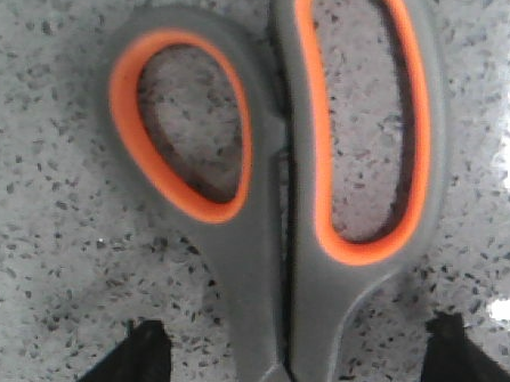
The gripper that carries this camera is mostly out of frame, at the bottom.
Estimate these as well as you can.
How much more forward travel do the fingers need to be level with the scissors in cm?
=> 1.9 centimetres
